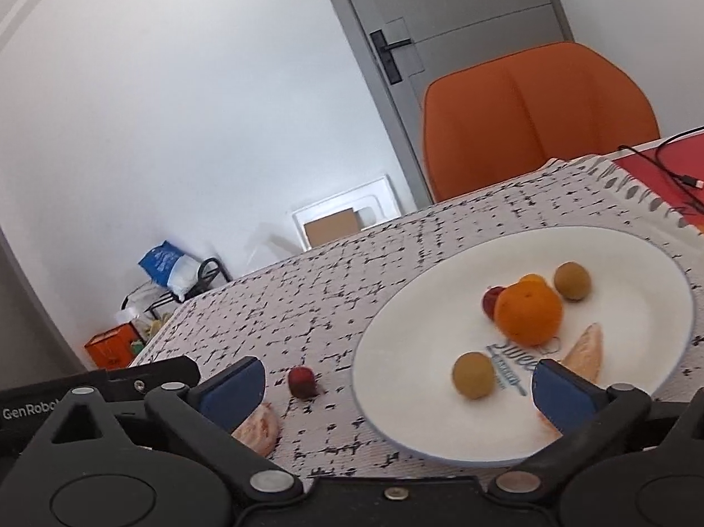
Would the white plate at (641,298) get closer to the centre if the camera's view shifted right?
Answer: Yes.
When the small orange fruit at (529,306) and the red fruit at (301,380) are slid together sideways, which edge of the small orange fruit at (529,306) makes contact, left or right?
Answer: Left.
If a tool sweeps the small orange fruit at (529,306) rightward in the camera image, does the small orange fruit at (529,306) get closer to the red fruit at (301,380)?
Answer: No.
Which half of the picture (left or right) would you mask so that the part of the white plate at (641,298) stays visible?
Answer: Left.
